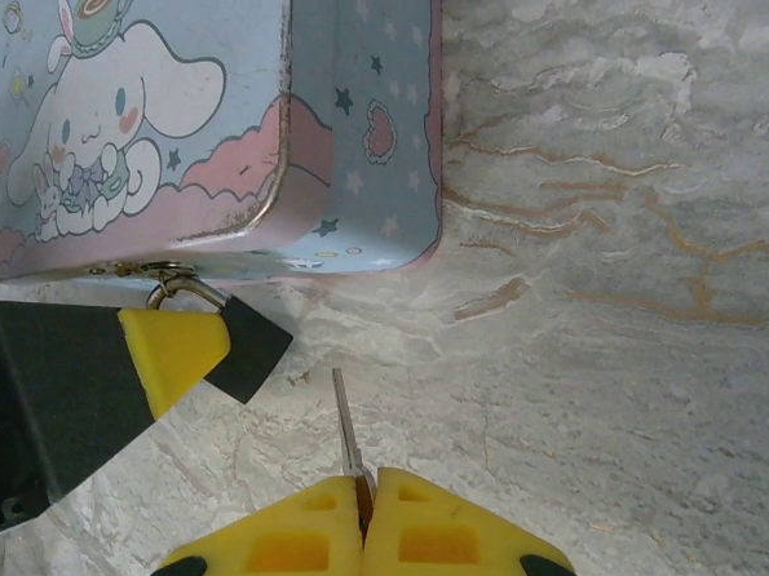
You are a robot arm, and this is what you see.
1. To aim the TCP right at the tin at (368, 194), is that up or down in the image?
up
2. How far ahead of the fingertips is the tin at (368, 194), measured along the gripper's pointing direction? Roughly is fine.
roughly 0.06 m
